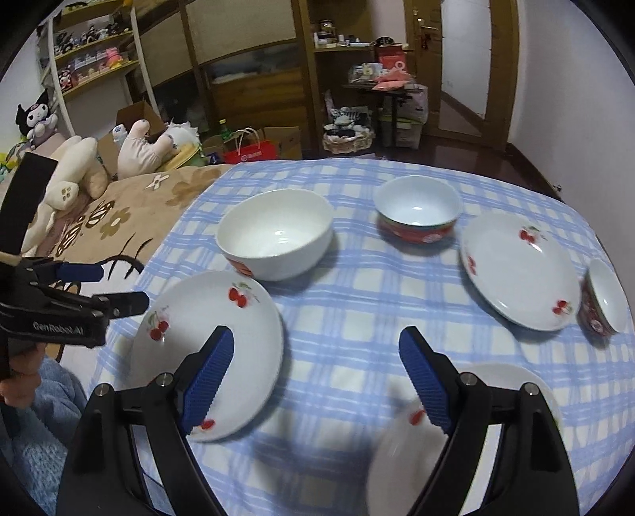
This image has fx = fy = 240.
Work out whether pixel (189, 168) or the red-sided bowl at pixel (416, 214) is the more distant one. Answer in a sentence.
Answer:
Of the two, pixel (189, 168) and the red-sided bowl at pixel (416, 214), the farther is pixel (189, 168).
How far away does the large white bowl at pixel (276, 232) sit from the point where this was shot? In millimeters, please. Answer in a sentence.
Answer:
The large white bowl at pixel (276, 232) lies at roughly 319 millimeters from the camera.
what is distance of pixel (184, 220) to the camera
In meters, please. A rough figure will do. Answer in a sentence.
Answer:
From the lens, pixel (184, 220) is about 0.39 meters away.
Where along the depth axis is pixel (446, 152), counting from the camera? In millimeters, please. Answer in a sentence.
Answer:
In this image, the depth of pixel (446, 152) is roughly 1440 millimeters.
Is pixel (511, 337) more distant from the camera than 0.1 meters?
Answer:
Yes.
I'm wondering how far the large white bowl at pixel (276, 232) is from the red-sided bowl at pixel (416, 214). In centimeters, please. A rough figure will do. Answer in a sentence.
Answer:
Going straight from the red-sided bowl at pixel (416, 214) to the large white bowl at pixel (276, 232) covers 19 centimeters.
